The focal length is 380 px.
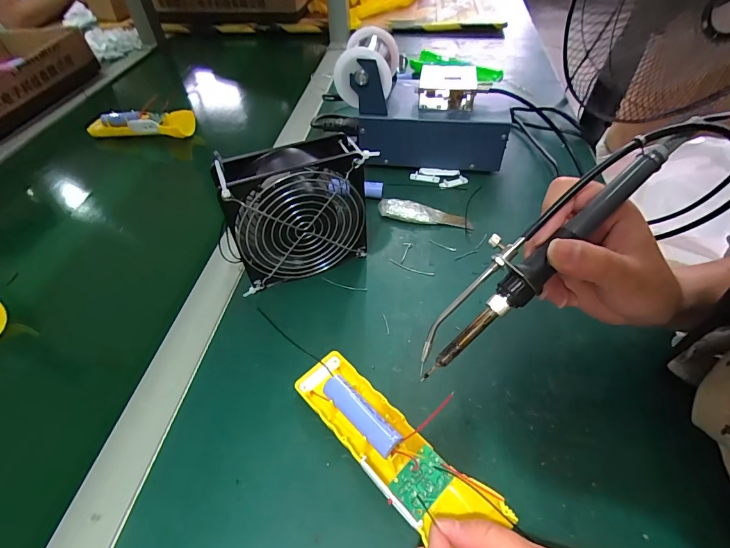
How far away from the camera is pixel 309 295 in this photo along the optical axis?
365 mm

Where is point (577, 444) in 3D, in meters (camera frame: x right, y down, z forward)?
(0.152, 0.122, 0.269)

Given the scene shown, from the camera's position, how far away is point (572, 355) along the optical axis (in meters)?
0.310

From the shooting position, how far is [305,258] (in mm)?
361

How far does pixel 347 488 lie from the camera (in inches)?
9.93

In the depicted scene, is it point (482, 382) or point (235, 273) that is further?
point (235, 273)

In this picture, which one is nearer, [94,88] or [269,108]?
[94,88]

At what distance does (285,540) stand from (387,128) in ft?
1.361

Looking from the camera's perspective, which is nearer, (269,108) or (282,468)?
(282,468)

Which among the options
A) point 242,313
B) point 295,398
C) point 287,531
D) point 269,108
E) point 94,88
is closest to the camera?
point 287,531

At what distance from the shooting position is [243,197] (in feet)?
0.960

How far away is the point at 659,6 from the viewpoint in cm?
52.2

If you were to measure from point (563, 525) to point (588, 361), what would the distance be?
12.4 cm

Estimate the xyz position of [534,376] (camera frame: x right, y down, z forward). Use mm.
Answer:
(135, 82, 300)

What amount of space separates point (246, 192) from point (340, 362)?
0.153m

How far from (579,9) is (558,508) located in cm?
62.6

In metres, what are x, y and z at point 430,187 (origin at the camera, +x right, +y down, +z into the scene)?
(0.081, -0.107, 0.466)

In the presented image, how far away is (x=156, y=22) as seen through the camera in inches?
32.62

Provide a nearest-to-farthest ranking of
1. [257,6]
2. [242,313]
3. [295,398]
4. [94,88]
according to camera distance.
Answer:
[295,398], [242,313], [94,88], [257,6]

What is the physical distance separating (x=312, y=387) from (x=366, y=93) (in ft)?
1.078

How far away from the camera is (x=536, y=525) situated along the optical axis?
9.37 inches

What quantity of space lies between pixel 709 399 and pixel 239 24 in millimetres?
1059

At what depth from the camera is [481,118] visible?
0.434 meters
